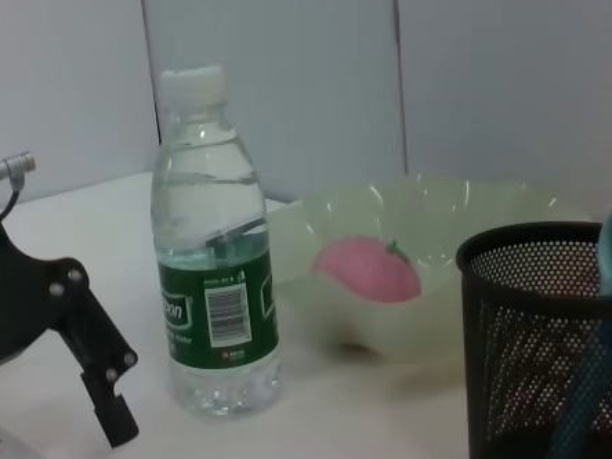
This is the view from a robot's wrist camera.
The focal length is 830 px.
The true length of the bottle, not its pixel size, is 7.1 inches.
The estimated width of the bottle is 2.2 inches.
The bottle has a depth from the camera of 16.2 inches.
